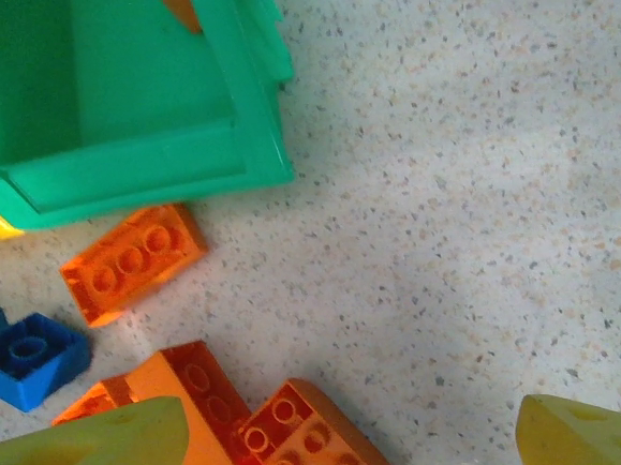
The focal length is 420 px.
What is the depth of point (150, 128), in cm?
19.5
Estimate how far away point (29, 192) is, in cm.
16.0
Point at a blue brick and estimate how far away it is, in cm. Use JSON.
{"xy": [44, 354], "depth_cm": 18.1}
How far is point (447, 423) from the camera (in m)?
0.17
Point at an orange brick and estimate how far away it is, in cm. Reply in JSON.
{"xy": [158, 241], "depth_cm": 18.7}
